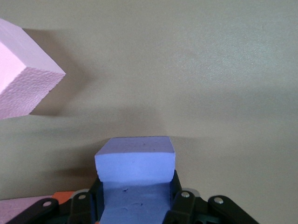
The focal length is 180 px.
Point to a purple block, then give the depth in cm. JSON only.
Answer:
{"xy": [136, 164], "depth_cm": 12.7}

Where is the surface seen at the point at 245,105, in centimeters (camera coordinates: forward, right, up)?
(18.6, 9.9, 0.7)

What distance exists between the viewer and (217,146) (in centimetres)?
19.1

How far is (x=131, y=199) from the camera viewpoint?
0.129m

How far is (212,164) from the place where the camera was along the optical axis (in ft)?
0.637

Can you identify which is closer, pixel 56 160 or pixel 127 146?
pixel 127 146

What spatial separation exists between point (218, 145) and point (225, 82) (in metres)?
0.066

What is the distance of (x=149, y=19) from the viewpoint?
0.175 metres

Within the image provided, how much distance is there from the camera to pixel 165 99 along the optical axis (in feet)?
0.605

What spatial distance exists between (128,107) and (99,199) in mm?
90

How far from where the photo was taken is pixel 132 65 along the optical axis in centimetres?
18.0

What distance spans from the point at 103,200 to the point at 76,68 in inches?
4.96

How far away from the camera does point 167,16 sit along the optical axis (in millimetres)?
175

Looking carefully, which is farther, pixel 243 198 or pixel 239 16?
pixel 243 198

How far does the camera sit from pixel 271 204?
7.88 inches

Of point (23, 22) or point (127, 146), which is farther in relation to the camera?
point (23, 22)

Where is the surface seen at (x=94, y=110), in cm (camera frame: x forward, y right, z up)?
(18.6, -5.8, 0.2)

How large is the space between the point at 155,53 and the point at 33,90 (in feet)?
0.381
